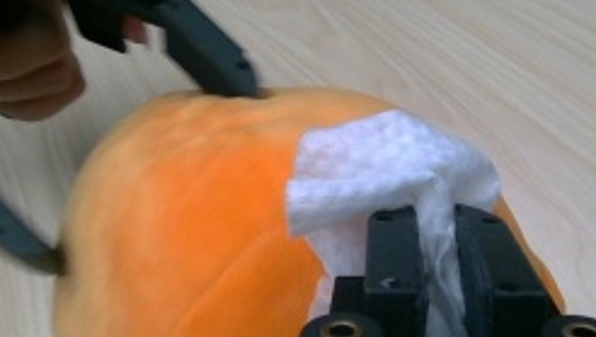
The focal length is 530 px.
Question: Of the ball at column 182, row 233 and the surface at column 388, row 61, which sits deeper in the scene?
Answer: The surface at column 388, row 61

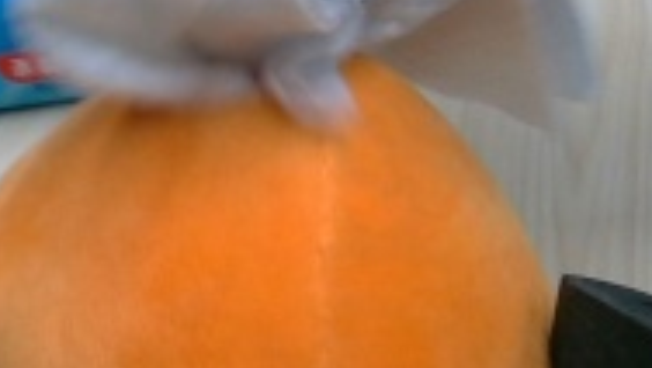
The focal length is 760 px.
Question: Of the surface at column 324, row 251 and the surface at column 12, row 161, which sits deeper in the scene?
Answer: The surface at column 12, row 161

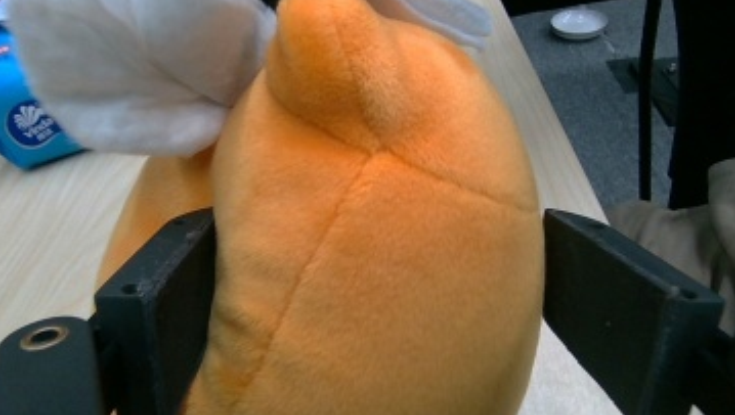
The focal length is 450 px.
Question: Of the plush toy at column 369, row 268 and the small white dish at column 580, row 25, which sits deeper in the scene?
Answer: The small white dish

